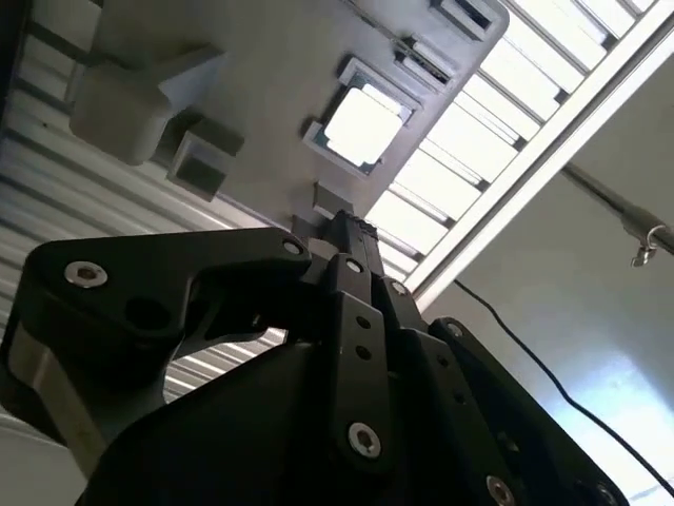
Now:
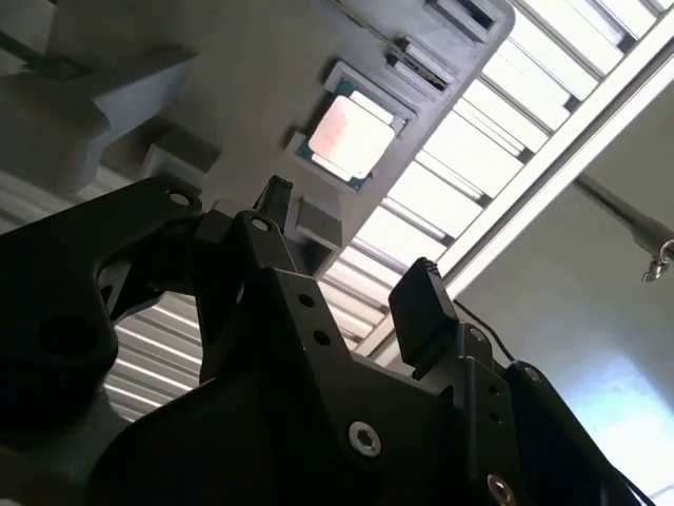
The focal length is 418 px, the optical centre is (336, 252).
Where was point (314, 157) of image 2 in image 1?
[329, 144]
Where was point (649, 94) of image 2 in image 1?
[630, 87]
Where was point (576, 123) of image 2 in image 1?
[565, 114]
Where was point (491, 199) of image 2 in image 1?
[489, 184]
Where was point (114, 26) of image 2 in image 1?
[152, 26]
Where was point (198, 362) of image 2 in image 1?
hidden
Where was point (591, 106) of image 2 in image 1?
[578, 99]
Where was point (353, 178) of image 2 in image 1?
[364, 164]
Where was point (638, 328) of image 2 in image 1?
[635, 323]
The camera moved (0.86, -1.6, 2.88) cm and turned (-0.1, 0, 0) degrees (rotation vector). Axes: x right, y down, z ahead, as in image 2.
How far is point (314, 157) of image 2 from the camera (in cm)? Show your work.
Match in image 1: (329, 144)
Lens distortion: small
With the camera's turn undone = (329, 144) rotated by (0.1, 0, 0) degrees = (329, 143)
Parallax in x = 329 − 314 = 15 px
Pixels from centre = 329 − 336 = -7 px
Depth = (focal length × move right − pixels from centre × move ahead) / parallax = (418 × 0.86 − (-7) × 2.88) / 15 = (359.48 − (-20.16)) / 15 = 379.64 / 15 = 25.3 cm
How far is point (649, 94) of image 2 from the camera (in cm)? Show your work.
Match in image 1: (630, 87)
Lens distortion: small
With the camera's turn undone = (630, 87) rotated by (0.1, 0, 0) degrees = (630, 86)
Parallax in x = 630 − 649 = -19 px
Pixels from centre = 630 − 336 = 294 px
Depth = (focal length × move right − pixels from centre × move ahead) / parallax = (418 × 0.86 − 294 × 2.88) / (-19) = (359.48 − 846.72) / (-19) = -487.24 / (-19) = 25.6 cm
